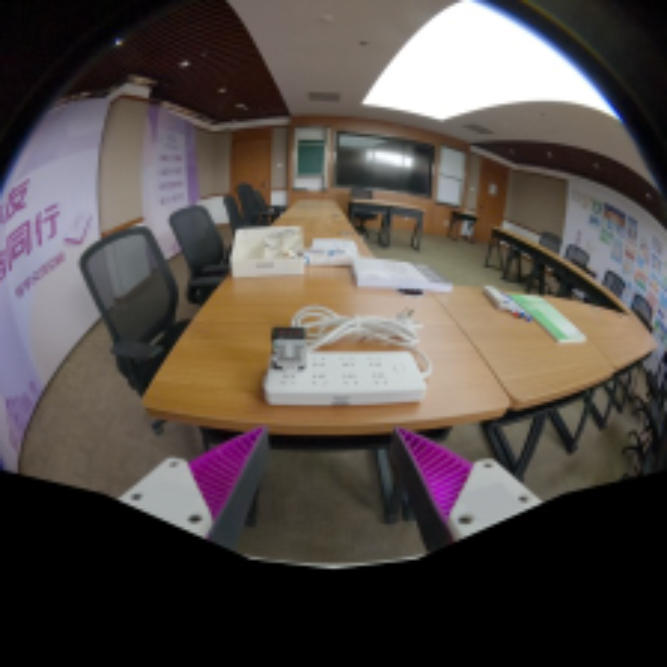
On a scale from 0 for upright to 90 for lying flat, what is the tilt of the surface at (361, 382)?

89 deg

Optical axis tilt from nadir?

57 deg

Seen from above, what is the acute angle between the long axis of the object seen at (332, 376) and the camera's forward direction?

85 deg

